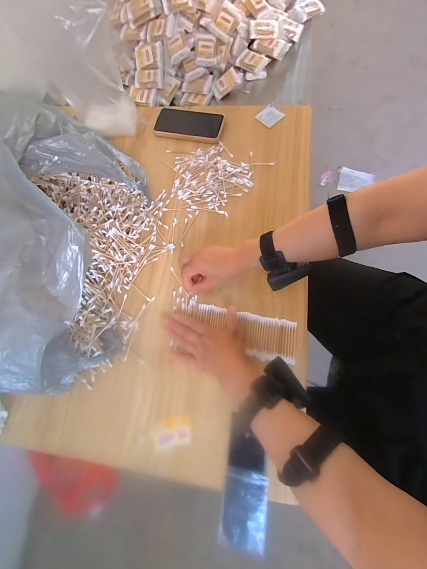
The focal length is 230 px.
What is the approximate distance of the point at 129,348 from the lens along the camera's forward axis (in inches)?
16.71

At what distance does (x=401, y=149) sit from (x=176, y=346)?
1421 mm

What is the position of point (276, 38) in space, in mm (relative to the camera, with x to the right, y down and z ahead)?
(178, -692, 639)

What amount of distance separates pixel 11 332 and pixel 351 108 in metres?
1.64

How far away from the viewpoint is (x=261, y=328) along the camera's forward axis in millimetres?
409

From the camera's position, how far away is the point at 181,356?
400mm

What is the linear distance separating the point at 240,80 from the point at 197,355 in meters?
0.74

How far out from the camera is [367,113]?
1.16m

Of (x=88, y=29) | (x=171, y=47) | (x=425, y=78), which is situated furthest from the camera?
(x=425, y=78)

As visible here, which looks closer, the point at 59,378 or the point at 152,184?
the point at 59,378

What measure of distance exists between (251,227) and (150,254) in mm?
214

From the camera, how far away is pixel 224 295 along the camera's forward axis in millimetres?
431

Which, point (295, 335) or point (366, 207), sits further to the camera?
point (295, 335)

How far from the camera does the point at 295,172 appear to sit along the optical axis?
0.50 m

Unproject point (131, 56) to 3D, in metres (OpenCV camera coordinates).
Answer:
(-0.234, -0.647, 0.646)

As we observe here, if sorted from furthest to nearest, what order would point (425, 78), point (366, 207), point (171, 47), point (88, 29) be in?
point (425, 78), point (171, 47), point (88, 29), point (366, 207)

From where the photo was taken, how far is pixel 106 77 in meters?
0.45

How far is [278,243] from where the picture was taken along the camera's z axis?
0.33 m

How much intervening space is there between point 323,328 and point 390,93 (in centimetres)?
149.4

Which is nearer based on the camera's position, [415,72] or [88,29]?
[88,29]

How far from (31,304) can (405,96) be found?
1799 mm

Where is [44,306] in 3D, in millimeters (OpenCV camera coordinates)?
(-273, 35, 367)

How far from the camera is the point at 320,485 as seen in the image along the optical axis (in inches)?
8.29
